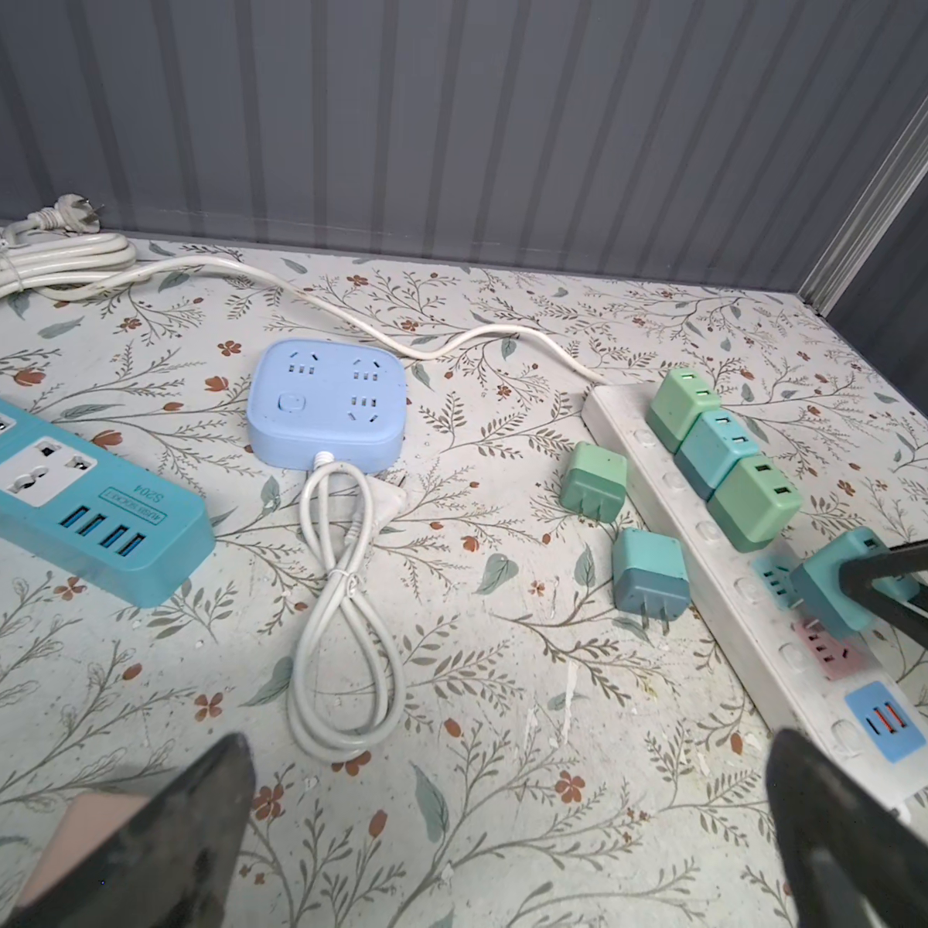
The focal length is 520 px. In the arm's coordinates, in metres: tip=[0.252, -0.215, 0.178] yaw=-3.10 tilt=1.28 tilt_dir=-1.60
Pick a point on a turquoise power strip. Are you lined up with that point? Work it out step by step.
Turquoise power strip: at (118, 527)
Going straight down, the gripper lands at: (405, 919)
Offset right in the picture ≈ -0.158 m
Offset up in the picture ≈ 0.131 m
Picture right, in the arm's axes = (cos(yaw), sin(yaw)) = (cos(-3.10), sin(-3.10)) = (-0.999, -0.042)
Picture up, in the arm's axes = (-sin(yaw), cos(yaw)) = (0.042, -0.999)
Move = offset right * picture right + offset up * picture up = -0.158 * (-0.999, -0.042) + 0.131 * (0.042, -0.999) = (0.163, -0.124) m
New position = tip + move = (0.252, -0.215) + (0.163, -0.124) = (0.415, -0.339) m
Length of the move = sqrt(0.163^2 + (-0.124)^2) = 0.205 m
Lined up (within 0.02 m)? 0.205 >= 0.02, so no
